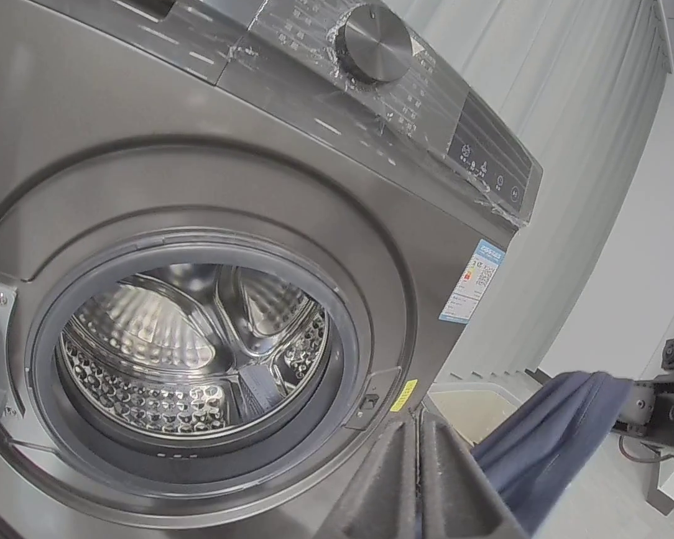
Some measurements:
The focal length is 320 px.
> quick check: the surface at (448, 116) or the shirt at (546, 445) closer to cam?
shirt at (546, 445)
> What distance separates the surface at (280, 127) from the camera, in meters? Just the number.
0.212
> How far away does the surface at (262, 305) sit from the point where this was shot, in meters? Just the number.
0.652
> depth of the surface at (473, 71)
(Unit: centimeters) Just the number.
84.7
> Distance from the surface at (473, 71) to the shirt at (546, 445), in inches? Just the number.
41.2
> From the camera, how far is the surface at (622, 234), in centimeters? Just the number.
177.4
